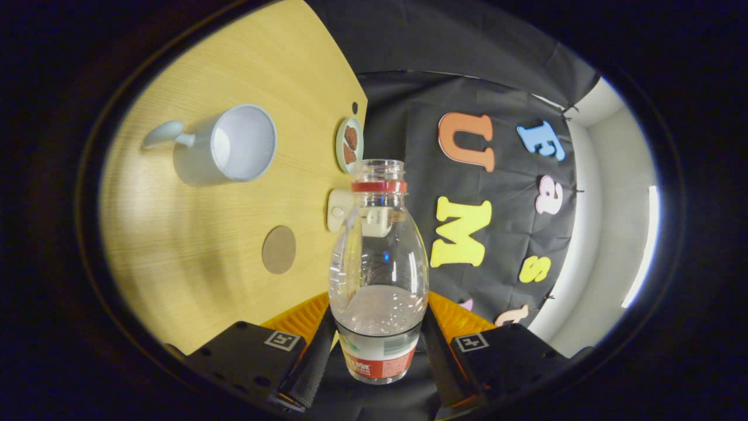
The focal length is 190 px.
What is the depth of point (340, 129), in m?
0.492
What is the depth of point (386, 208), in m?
0.099
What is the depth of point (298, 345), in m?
0.062
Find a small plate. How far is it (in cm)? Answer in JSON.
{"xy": [349, 144], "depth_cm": 57.6}
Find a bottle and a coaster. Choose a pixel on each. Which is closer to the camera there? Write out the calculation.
Bottle: pixel (378, 275), depth ≈ 9.5 cm
Coaster: pixel (279, 249), depth ≈ 33.0 cm
Comparison: 9.5 < 33.0
Answer: bottle
